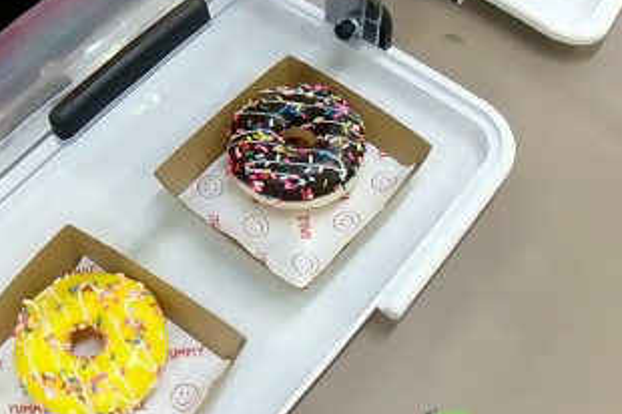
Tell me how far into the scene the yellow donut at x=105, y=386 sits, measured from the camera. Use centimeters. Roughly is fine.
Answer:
About 41 centimeters
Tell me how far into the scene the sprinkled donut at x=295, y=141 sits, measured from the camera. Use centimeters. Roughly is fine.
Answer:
About 47 centimeters
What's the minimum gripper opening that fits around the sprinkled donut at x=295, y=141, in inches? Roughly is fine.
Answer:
About 4 inches
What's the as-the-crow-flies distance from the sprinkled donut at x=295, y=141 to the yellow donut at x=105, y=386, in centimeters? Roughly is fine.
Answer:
About 20 centimeters
